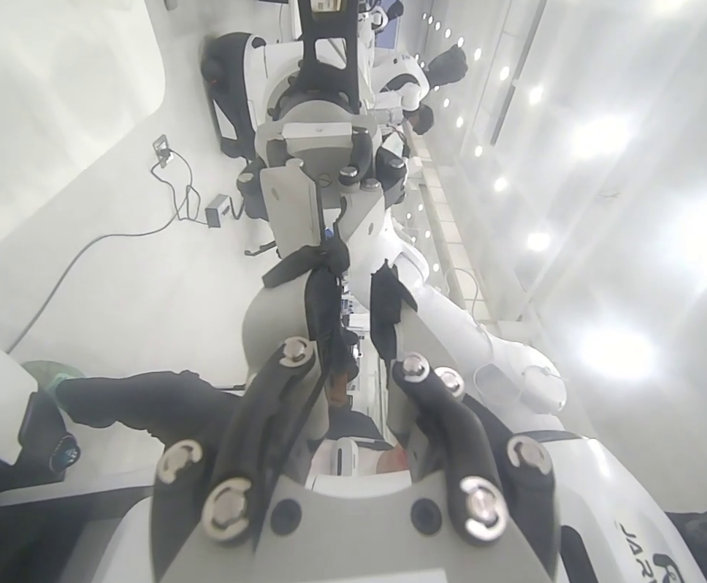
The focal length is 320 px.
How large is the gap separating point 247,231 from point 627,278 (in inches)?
170.49

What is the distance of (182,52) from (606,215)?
4.710 meters

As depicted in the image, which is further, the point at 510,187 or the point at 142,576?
the point at 510,187

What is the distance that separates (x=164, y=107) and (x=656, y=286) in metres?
4.742

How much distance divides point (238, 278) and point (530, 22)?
231.06 inches

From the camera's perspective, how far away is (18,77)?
9.44 inches

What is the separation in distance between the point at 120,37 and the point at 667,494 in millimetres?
5420

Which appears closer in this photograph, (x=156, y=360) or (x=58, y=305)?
(x=58, y=305)

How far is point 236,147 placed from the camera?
2.194 m

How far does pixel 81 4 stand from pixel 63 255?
1073 millimetres

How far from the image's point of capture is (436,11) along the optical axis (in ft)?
19.988

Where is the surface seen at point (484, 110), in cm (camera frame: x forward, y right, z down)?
(601.9, 251.4, -344.3)

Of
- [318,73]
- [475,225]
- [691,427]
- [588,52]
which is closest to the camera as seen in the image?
[318,73]

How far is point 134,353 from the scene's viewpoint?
58.29 inches

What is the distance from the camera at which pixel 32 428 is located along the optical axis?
0.616m

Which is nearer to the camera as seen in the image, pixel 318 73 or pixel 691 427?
pixel 318 73

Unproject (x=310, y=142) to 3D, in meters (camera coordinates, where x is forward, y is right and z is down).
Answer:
(0.169, -0.022, -0.078)

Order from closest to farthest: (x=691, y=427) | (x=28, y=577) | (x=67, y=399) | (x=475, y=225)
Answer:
(x=28, y=577) < (x=67, y=399) < (x=691, y=427) < (x=475, y=225)

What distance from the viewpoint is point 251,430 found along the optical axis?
0.073 m

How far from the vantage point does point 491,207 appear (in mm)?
5964

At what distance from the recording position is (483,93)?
600.2 cm

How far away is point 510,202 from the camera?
17.909ft

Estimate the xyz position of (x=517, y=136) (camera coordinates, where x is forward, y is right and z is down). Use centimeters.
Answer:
(524.0, 273.8, -256.7)
